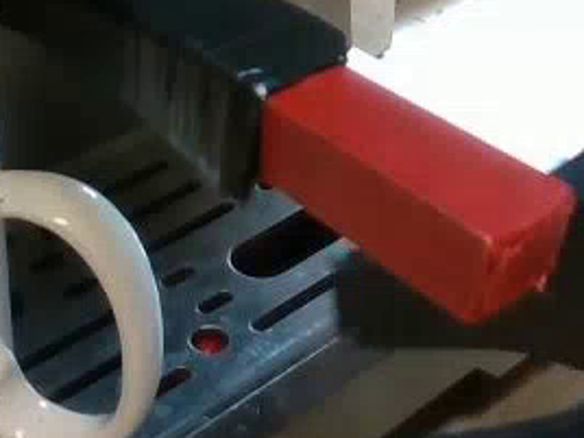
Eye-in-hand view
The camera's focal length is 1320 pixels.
Is the surface at (306,341) or the surface at (317,173) the nearer one? Use a full sentence. Answer: When the surface at (306,341) and the surface at (317,173) are compared by distance to the camera, the closer is the surface at (317,173).
From the viewpoint of this shot, is the surface at (33,330) under 80 cm away? Answer: Yep
the surface at (179,430) vs the surface at (86,73), which is further away
Use a full sentence. Answer: Of the surface at (179,430) and the surface at (86,73), the one farther from the camera is the surface at (179,430).
camera to the surface at (234,380) distance pls
Answer in cm. No need to be exact. Use a full sentence. Answer: The estimated depth of the surface at (234,380) from the camera is 35 cm.
Estimate, in the real 3D scene, the distance from the surface at (195,321) to the surface at (306,341). Answer in cm. No need to be exact. Use a full sentence. Answer: Measured point to point, the surface at (195,321) and the surface at (306,341) are 3 cm apart.
What's the camera's distance to the surface at (195,321)? Answer in cm. No need to be exact. Tell me briefly. Answer: The surface at (195,321) is at a depth of 37 cm.
